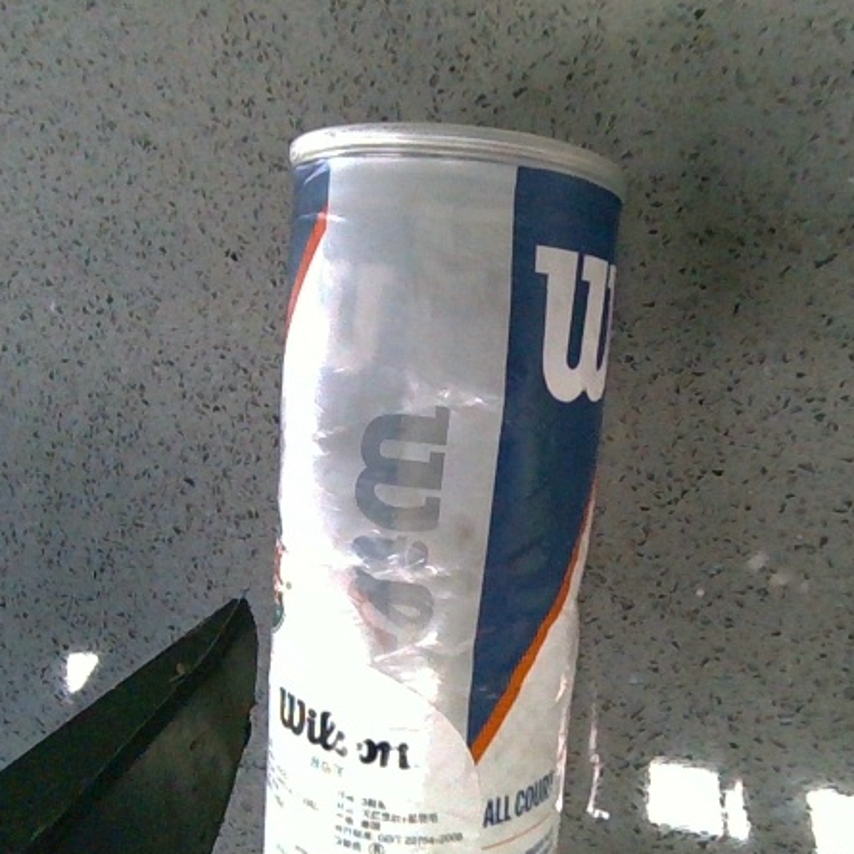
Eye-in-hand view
For the fingertips to be even with the can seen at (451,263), the arm must advance 58 mm.
In the wrist camera view, aligning the jaws with the can takes a move of 16 mm to the left and 31 mm up.
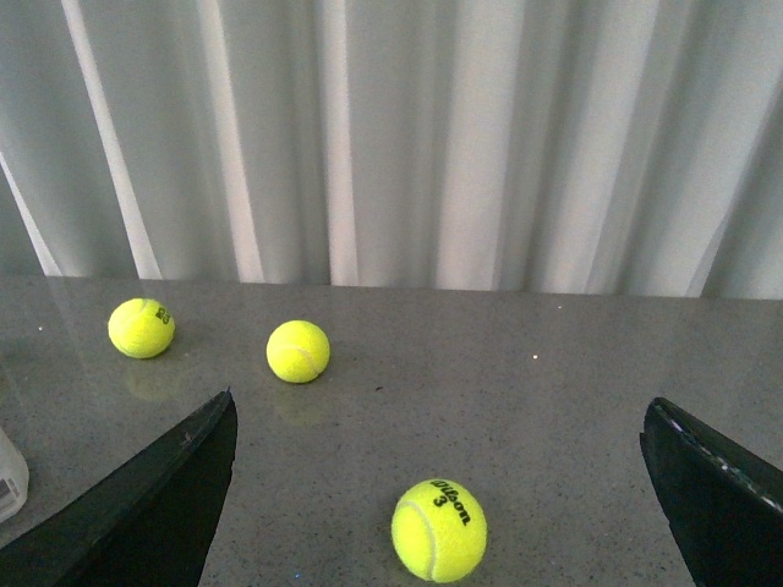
For the fingertips to be even with the ball seen at (438,522), the arm must advance 130 mm.
In the wrist camera view, aligning the jaws with the ball seen at (438,522) takes a move of 23 mm to the right and 222 mm down.
